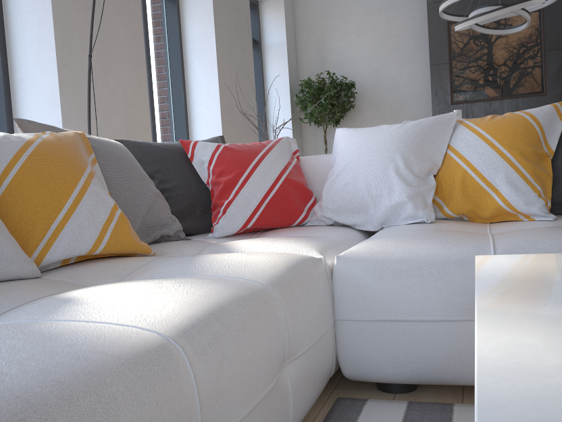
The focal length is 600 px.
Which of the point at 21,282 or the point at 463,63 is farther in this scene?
the point at 463,63

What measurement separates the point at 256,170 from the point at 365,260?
2.72 feet

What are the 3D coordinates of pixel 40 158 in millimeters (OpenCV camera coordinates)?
(-623, -135, 1547)

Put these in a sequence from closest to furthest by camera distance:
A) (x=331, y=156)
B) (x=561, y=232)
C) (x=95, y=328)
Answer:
(x=95, y=328) → (x=561, y=232) → (x=331, y=156)

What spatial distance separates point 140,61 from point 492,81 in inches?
178

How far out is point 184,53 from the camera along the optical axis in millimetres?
5668

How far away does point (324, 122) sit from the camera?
7.51 m

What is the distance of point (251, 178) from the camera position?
7.50 feet

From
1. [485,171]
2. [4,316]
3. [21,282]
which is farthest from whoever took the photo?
[485,171]

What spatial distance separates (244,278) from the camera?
4.05ft

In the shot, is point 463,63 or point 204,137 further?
point 463,63

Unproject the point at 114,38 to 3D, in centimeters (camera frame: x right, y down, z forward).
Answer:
(-110, -114, 397)

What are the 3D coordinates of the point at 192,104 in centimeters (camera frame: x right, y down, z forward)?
(-83, -100, 567)

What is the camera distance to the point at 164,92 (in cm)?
555

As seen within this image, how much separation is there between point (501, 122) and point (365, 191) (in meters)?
0.53

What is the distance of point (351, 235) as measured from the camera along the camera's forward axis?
2123 mm

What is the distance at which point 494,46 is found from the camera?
7.08m

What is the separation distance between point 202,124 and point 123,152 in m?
3.68

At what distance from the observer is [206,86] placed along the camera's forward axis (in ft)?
18.4

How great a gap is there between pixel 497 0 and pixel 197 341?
7.22 meters

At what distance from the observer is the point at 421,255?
5.13 feet

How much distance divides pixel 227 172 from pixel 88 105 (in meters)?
0.96

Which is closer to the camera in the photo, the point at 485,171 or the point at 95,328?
the point at 95,328
